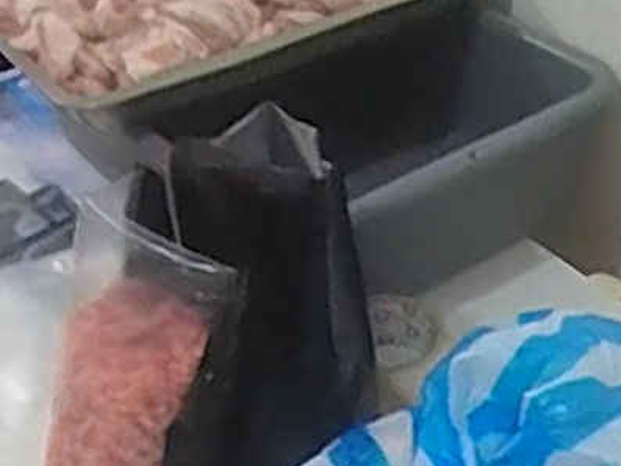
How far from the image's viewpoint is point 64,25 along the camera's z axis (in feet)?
3.287

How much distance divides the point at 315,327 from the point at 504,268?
0.986 ft

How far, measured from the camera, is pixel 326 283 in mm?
727

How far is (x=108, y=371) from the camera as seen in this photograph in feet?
2.290

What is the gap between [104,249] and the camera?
2.456 feet

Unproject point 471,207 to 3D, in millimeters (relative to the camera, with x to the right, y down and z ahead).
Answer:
(133, -21, 941)

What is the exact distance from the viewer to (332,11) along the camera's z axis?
0.993 m

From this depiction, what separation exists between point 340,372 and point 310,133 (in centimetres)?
15.8

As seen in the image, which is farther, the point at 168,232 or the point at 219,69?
the point at 219,69

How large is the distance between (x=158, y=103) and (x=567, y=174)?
14.58 inches

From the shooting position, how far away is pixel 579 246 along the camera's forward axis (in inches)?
42.73

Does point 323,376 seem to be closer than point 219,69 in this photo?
Yes

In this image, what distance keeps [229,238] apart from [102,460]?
0.157 m

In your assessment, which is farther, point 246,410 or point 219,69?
point 219,69

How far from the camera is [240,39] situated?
3.238 ft

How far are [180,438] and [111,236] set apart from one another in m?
0.138

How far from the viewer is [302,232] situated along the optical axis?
2.334 feet

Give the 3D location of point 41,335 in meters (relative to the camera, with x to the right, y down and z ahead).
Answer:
(-0.211, 0.082, 0.921)

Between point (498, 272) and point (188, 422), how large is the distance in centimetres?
34.6

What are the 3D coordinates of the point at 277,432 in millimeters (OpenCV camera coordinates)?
(-22, 132, 753)

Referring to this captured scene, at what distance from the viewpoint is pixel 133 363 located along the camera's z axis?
0.673 metres
